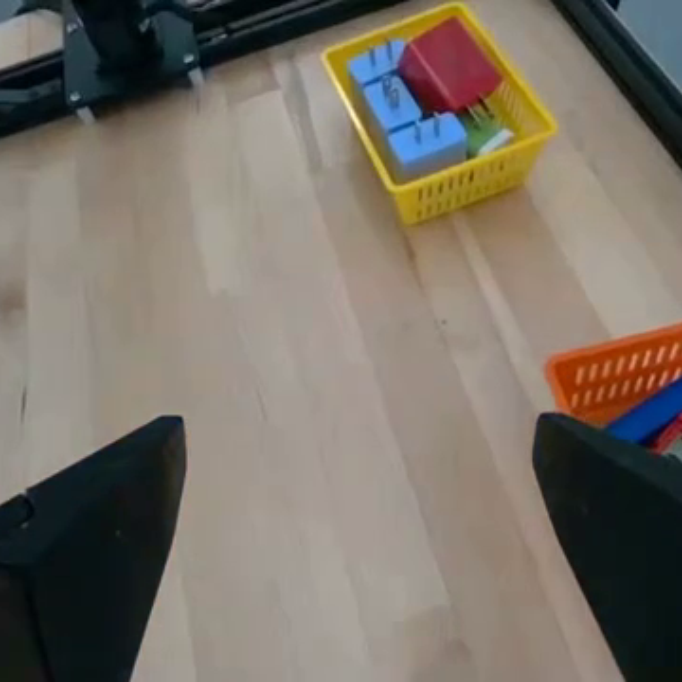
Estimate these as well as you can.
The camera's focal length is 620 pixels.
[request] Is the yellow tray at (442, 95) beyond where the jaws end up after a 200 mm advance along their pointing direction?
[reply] Yes.
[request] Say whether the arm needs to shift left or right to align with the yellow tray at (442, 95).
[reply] Right.
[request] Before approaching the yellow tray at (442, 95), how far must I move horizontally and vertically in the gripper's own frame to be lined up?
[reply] 76 mm right; 63 mm up.
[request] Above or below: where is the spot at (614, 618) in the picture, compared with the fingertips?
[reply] Below.
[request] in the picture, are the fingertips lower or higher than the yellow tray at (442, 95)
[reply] Lower.
